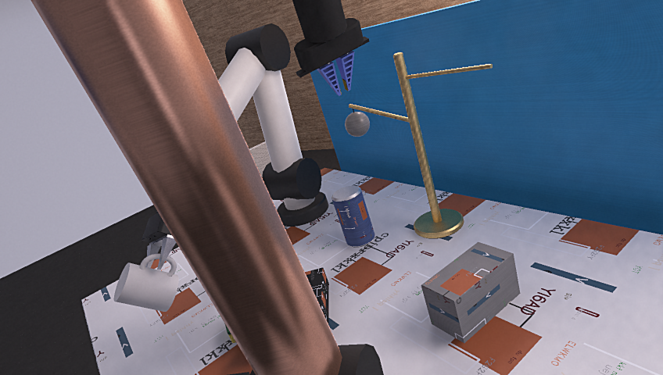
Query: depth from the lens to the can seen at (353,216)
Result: 90.2 cm.
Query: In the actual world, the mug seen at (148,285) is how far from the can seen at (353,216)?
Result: 41.4 cm.
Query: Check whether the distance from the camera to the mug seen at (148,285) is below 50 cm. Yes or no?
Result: No.
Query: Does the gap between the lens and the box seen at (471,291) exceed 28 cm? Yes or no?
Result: Yes.
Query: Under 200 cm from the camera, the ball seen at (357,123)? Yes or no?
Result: Yes.
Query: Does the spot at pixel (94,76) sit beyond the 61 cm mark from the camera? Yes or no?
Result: No.
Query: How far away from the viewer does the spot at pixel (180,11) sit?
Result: 26.9 cm.
